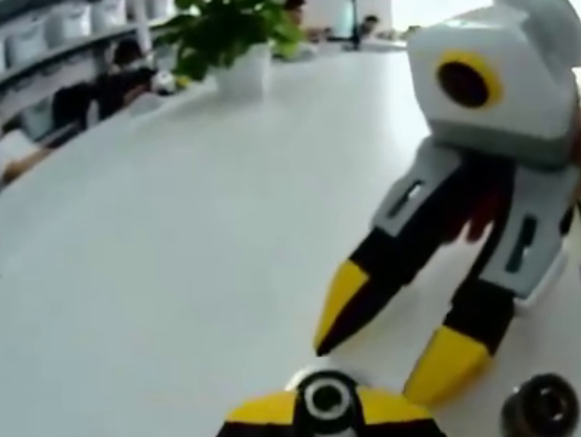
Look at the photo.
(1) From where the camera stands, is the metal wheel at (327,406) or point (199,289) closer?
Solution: the metal wheel at (327,406)
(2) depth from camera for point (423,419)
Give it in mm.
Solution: 68 mm
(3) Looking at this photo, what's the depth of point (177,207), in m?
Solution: 0.30 m
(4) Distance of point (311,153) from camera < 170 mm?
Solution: no
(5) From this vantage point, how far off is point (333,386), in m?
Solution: 0.11 m
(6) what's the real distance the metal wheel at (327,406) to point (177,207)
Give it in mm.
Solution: 245 mm
